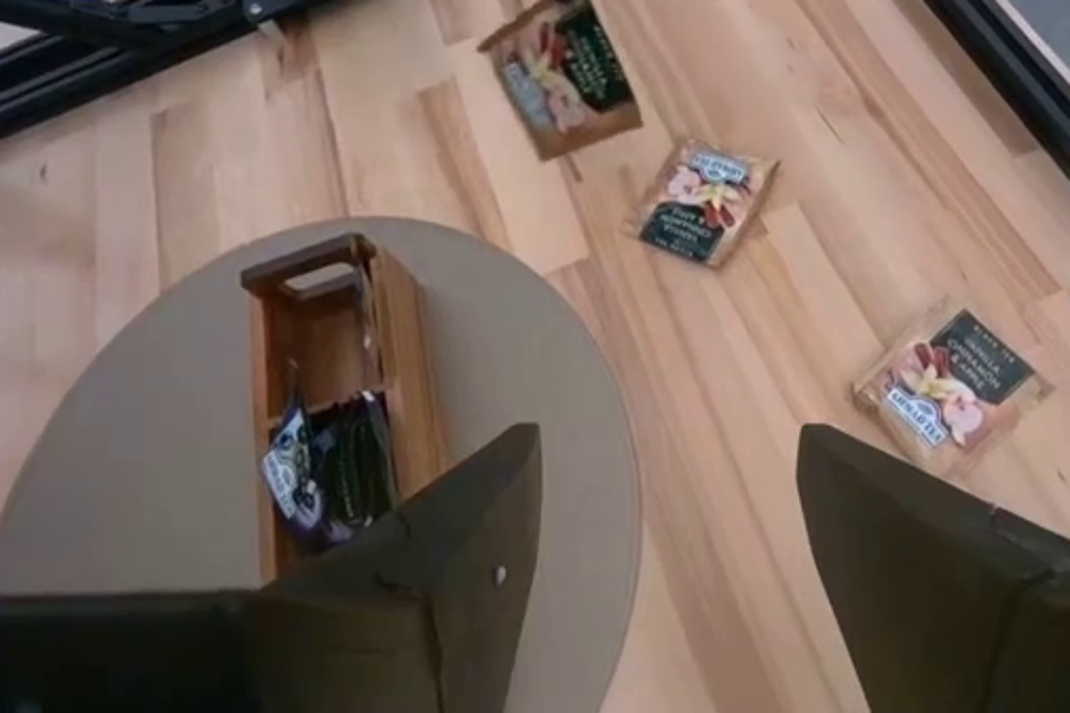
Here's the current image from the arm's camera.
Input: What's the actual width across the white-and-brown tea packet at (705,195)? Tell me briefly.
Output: The width across the white-and-brown tea packet at (705,195) works out to 60 millimetres.
